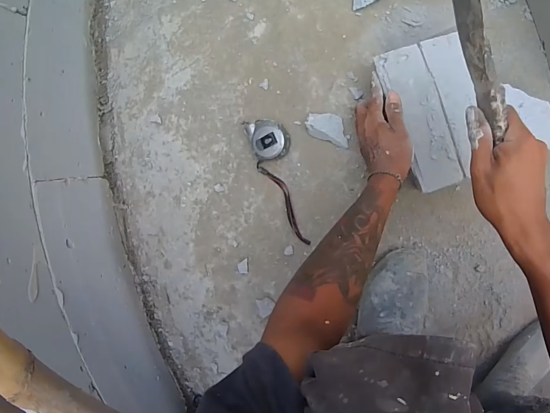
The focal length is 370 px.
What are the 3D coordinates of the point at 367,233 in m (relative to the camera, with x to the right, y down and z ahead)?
(0.102, 0.031, 0.398)

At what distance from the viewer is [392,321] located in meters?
0.492

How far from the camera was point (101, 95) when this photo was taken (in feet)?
2.149

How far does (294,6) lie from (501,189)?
0.455 metres

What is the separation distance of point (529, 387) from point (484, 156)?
16.35 inches

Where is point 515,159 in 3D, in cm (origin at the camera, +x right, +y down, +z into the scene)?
(18.9, -3.7, 24.3)

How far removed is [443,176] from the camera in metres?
0.438

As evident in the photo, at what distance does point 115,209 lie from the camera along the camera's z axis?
2.176 feet

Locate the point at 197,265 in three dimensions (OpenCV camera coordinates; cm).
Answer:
(-14.1, 10.4, 64.2)

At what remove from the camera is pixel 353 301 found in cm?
37.2

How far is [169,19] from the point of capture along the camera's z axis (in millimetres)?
612

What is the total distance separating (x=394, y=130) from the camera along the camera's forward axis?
0.433 m

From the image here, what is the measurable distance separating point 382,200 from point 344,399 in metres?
0.281

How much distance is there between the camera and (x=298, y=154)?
56.9 centimetres

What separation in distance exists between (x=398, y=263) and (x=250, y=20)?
1.510ft

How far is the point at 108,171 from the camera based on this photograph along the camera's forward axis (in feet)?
2.172
